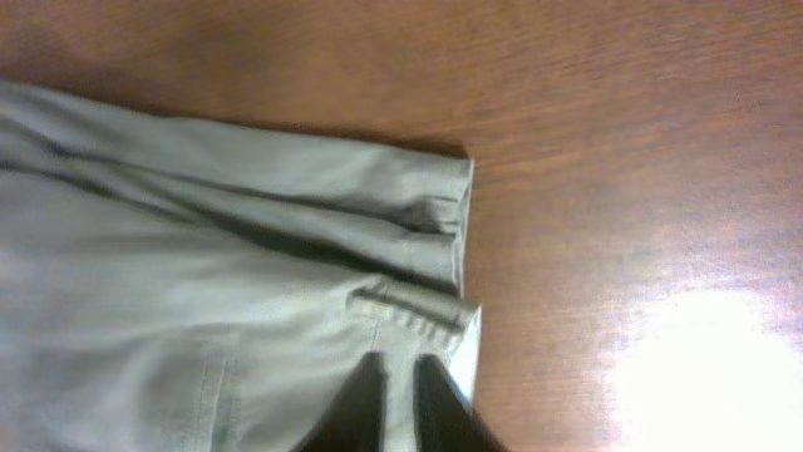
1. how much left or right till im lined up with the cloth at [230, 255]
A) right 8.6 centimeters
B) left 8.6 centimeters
B
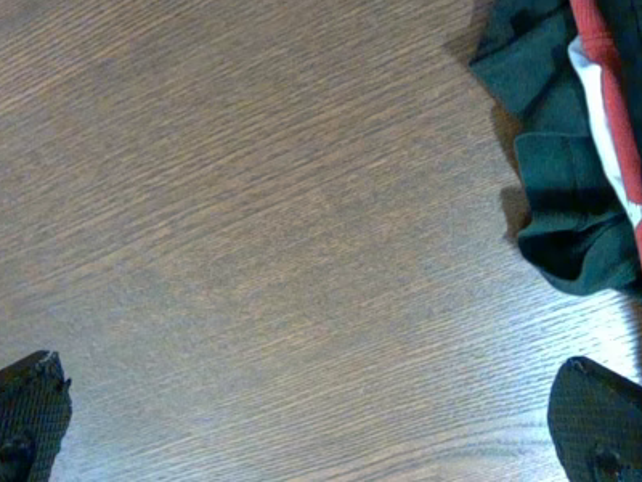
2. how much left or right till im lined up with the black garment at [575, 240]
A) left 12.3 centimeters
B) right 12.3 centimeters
B
